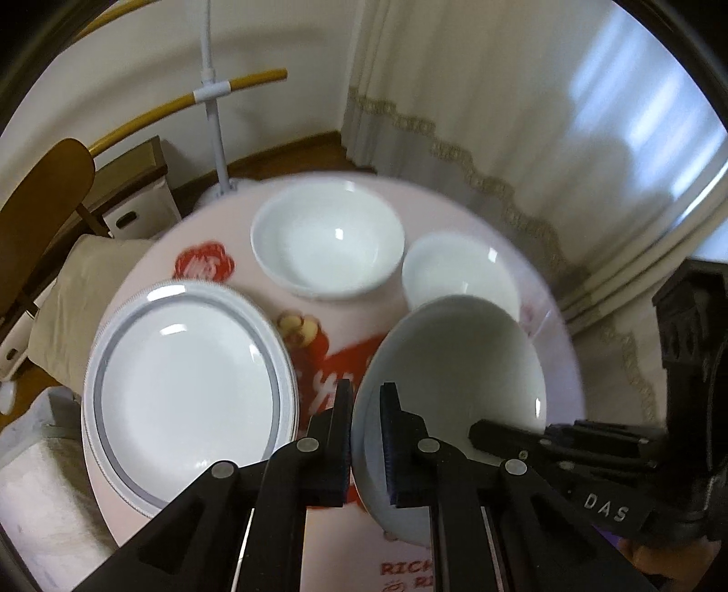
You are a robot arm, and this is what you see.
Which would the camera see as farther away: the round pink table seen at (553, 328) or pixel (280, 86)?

pixel (280, 86)

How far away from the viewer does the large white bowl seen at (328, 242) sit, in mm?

roughly 280 mm

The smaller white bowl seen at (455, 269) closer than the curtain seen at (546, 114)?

yes

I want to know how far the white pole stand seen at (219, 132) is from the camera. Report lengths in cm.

roughly 81.2 cm

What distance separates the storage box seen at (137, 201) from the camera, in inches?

roughly 28.3 in

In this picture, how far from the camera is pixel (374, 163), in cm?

roughly 131.5 cm

